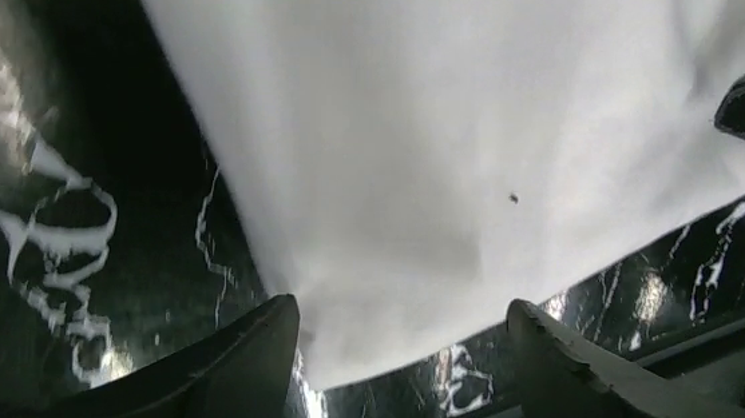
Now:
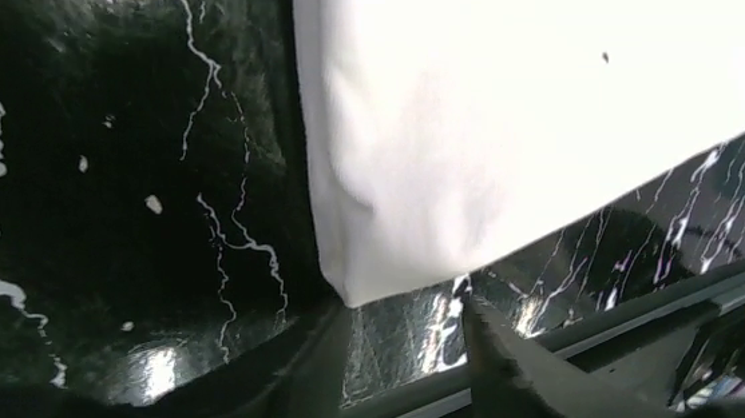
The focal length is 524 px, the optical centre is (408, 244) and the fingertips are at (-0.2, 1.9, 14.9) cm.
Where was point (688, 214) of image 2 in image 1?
[720, 259]
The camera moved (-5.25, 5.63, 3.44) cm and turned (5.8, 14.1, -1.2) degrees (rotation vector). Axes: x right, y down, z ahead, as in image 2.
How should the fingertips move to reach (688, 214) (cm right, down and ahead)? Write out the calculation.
Match in image 1: (720, 259)
Lens distortion: small
Without the rotation = (720, 259) rotated by (-5.8, -14.1, 1.2) degrees = (566, 313)
Disparity in x = 566 - 688 = -122 px
Pixels from centre = 566 - 408 = 158 px
Depth = (focal length × move right - pixels from centre × move ahead) / disparity = (524 × (-5.25) - 158 × 3.44) / (-122) = (-2751 - 543.52) / (-122) = -3294.52 / (-122) = 27.0 cm
Right of the camera ≈ 14.6 cm
Down from the camera ≈ -1.6 cm
Offset = (right, down, depth) - fingertips = (14.6, -1.6, 27.0) - (-0.2, 1.9, 14.9) = (14.8, -3.5, 12.1) cm
Between the fingers? no
